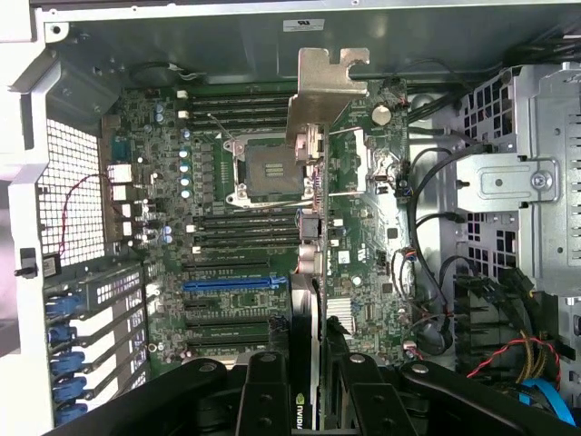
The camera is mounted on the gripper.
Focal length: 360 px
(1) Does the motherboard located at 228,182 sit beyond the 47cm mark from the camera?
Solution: No.
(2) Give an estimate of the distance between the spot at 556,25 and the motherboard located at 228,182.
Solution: 30.6cm.
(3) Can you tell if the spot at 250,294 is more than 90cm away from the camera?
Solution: No.
